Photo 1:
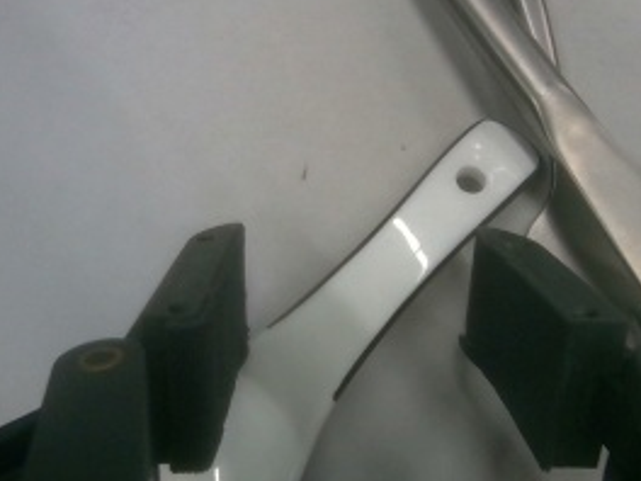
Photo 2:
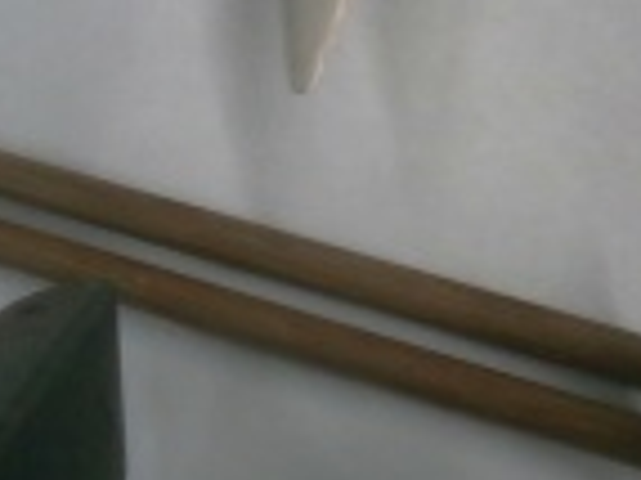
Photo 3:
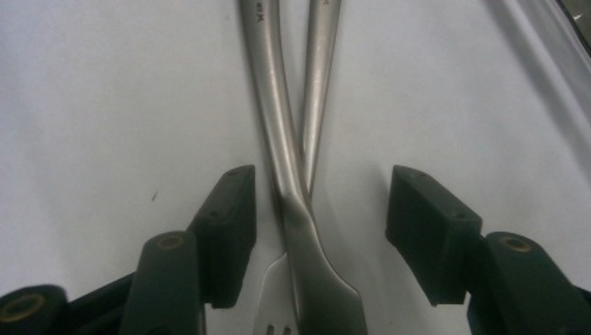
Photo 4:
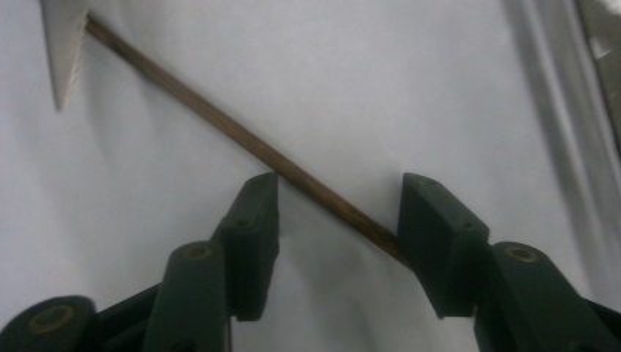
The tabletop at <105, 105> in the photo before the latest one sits 11.8 cm from the camera.
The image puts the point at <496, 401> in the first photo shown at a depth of 10.8 cm.
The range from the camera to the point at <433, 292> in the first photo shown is 11.4 cm.
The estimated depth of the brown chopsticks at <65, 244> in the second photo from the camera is 12.0 cm.
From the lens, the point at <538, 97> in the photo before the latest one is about 11.5 cm away.
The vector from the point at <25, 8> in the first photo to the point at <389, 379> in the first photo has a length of 13.0 cm.
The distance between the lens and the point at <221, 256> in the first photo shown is 8.4 cm.
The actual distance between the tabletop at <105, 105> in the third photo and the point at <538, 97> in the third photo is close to 16.8 cm.
